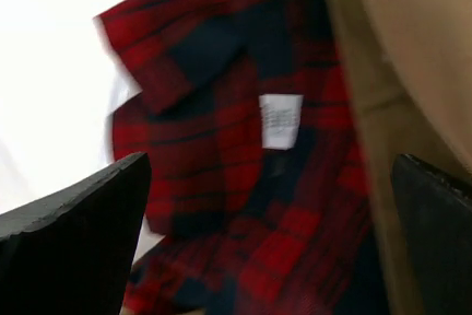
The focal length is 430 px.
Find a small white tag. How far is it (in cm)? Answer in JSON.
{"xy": [281, 108], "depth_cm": 23.2}
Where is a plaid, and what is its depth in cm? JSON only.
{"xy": [269, 247], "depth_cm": 19.9}
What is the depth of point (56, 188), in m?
0.43
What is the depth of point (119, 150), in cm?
24.3
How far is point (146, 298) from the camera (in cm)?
25.7
